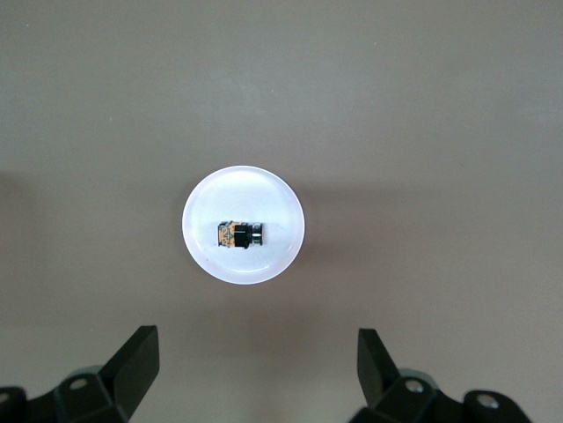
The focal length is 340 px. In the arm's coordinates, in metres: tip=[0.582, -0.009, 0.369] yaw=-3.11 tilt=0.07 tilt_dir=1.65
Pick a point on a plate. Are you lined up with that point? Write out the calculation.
Plate: pixel (203, 198)
Where the gripper would land: (273, 208)
Gap right in the picture ≈ -0.107 m
Gap up in the picture ≈ 0.017 m
Picture right, in the arm's axes = (cos(yaw), sin(yaw)) = (cos(-3.11), sin(-3.11)) = (-1.000, -0.032)
Picture up, in the arm's axes = (-sin(yaw), cos(yaw)) = (0.032, -1.000)
Move = gap right × picture right + gap up × picture up = -0.107 × (-1.000, -0.032) + 0.017 × (0.032, -1.000) = (0.108, -0.014) m
New position = tip + move = (0.582, -0.009) + (0.108, -0.014) = (0.690, -0.023) m
Distance to move = √(0.108² + (-0.014)²) = 0.109 m
Lined up (within 0.02 m)? 0.109 ≥ 0.02, so no
